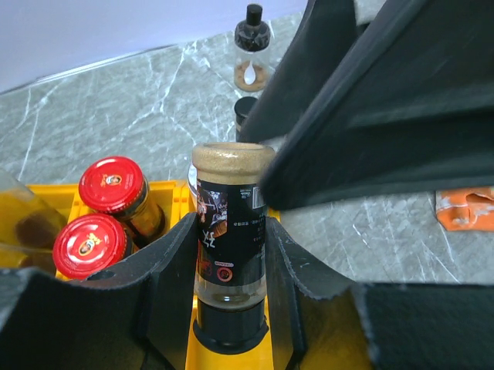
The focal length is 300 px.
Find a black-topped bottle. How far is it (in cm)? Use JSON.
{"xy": [251, 43], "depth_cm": 48.6}
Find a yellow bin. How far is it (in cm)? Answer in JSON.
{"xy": [175, 191], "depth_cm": 37.9}
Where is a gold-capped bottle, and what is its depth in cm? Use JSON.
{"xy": [231, 173], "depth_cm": 13.0}
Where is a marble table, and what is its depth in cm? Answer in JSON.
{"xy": [116, 101], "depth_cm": 55.1}
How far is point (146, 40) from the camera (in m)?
0.610
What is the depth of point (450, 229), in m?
0.446
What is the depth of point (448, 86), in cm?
8.2
